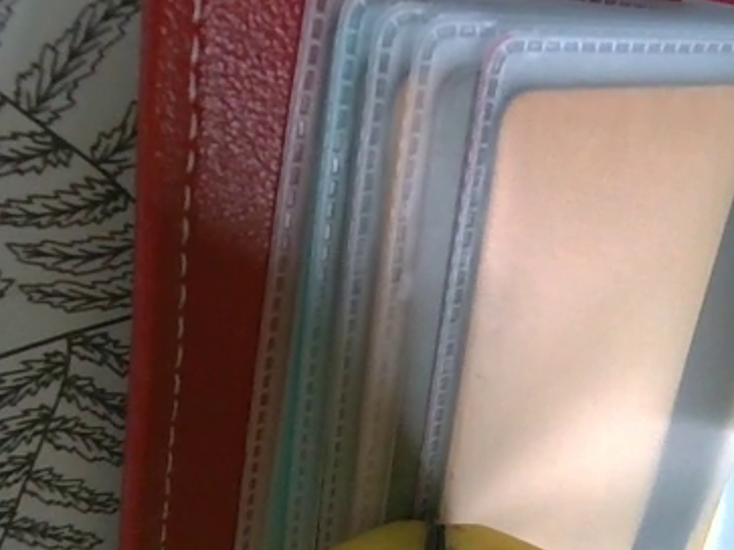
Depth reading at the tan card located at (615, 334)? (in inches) 3.6 in.
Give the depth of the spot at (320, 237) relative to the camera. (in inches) 2.9 in.
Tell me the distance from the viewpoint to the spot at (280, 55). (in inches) 2.6 in.
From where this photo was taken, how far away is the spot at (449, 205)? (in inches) 2.9 in.
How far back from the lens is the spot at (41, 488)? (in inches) 3.1 in.
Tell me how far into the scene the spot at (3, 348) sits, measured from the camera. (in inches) 2.9 in.
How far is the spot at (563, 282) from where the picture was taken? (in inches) 3.3 in.
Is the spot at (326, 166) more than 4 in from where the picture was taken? No.
